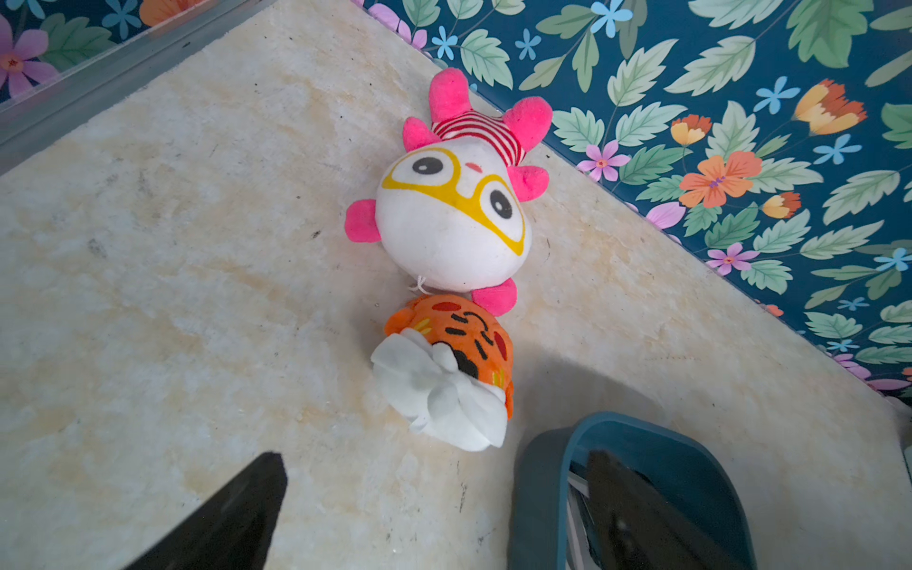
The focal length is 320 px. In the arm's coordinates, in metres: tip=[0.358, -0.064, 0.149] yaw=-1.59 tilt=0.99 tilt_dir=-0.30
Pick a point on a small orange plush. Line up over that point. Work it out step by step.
Small orange plush: at (451, 321)
Going straight down, the gripper lands at: (359, 462)
Offset right in the picture: about 0.041 m
Offset up in the picture: about 0.076 m
Picture right, in the arm's axes = (cos(yaw), sin(yaw)) = (cos(-1.59), sin(-1.59)) = (-0.019, -1.000)
Picture up, in the arm's axes = (-sin(yaw), cos(yaw)) = (1.000, -0.019)
Move = offset right * picture right + offset up * picture up = 0.041 * (-0.019, -1.000) + 0.076 * (1.000, -0.019) = (0.075, -0.042) m
Target = tip + move = (0.358, -0.064) + (0.075, -0.042) = (0.433, -0.106) m
Length of the move = sqrt(0.075^2 + (-0.042)^2) = 0.086 m
Already lined up (within 0.02 m)? 0.086 >= 0.02, so no
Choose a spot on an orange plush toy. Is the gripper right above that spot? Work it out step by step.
Orange plush toy: at (441, 359)
Going straight down, the gripper lands at: (359, 462)
Offset right in the picture: about 0.029 m
Offset up in the picture: about 0.050 m
Picture right, in the arm's axes = (cos(yaw), sin(yaw)) = (cos(-1.59), sin(-1.59)) = (-0.019, -1.000)
Picture up, in the arm's axes = (-sin(yaw), cos(yaw)) = (1.000, -0.019)
Move = offset right * picture right + offset up * picture up = 0.029 * (-0.019, -1.000) + 0.050 * (1.000, -0.019) = (0.049, -0.030) m
Target = tip + move = (0.358, -0.064) + (0.049, -0.030) = (0.407, -0.094) m
Length of the move = sqrt(0.049^2 + (-0.030)^2) = 0.057 m
Lined up (within 0.02 m)? 0.057 >= 0.02, so no
